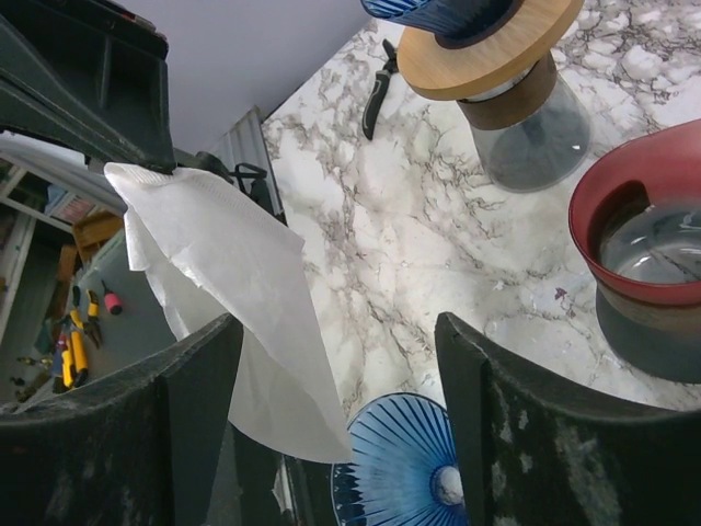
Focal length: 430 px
[request] Say which is more distant from the camera: the spot at pixel column 144, row 135 or the spot at pixel column 368, row 427. Answer in JSON.
[reply] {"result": "spot at pixel column 368, row 427"}
[request] Compute the norm of the vector from the spot at pixel column 667, row 354 to the spot at pixel column 368, row 427. [cm] Answer in JSON.
[reply] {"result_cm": 17.3}
[request] I'd like the distance from the camera to the spot at pixel column 667, row 354. [cm] Answer in JSON.
[reply] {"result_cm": 21.9}
[request] Judge whether the spot at pixel column 46, row 331 lies more than 100 centimetres away from the camera. Answer in JSON.
[reply] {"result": true}
[request] Tell me the distance from the viewpoint to the spot at pixel column 659, row 149. [cm] Answer in JSON.
[reply] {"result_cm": 18.7}
[request] Calculate the distance from the spot at pixel column 129, row 155 to the spot at pixel column 144, row 135. [cm] Answer in JSON.
[reply] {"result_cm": 1.3}
